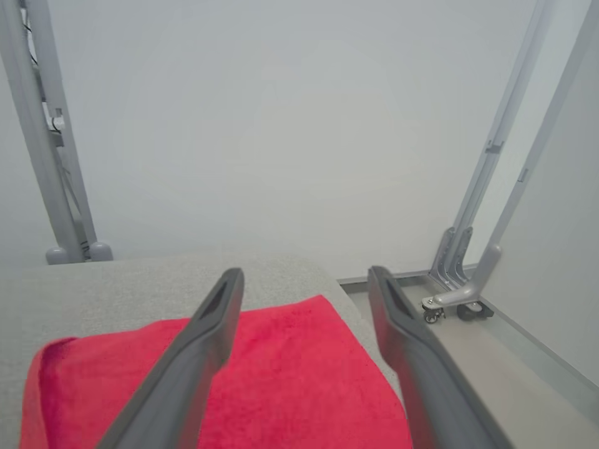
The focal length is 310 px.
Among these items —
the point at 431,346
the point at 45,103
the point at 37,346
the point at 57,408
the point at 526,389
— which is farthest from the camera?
the point at 526,389

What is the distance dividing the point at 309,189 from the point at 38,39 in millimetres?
543

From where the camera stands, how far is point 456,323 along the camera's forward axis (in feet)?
2.810

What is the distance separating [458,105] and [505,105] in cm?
14.8

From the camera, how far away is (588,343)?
58.0cm

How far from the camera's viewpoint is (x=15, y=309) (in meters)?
0.276

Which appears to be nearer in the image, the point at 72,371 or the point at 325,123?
the point at 72,371

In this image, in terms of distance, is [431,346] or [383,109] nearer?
[431,346]

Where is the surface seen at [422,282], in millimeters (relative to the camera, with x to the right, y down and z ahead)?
(425, 199, 1052)

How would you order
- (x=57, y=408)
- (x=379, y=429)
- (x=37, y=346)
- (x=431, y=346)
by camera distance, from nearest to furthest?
(x=431, y=346) → (x=57, y=408) → (x=379, y=429) → (x=37, y=346)

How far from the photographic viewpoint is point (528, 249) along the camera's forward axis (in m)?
0.720

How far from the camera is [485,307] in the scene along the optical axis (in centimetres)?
87.4

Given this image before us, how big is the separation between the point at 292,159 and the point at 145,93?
1.000 feet

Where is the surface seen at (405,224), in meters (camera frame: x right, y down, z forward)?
(0.302, -0.002, 0.879)

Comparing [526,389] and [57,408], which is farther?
[526,389]

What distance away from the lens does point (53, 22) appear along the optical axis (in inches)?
19.20

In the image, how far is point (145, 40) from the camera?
1.752 feet

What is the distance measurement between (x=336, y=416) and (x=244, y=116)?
0.578 m

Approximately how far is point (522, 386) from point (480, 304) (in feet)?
0.824

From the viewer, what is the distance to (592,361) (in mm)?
570

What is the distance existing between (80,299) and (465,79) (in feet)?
2.857

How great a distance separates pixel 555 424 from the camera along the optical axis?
1.902 feet

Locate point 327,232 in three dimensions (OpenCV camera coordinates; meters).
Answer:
(0.072, 0.021, 0.805)
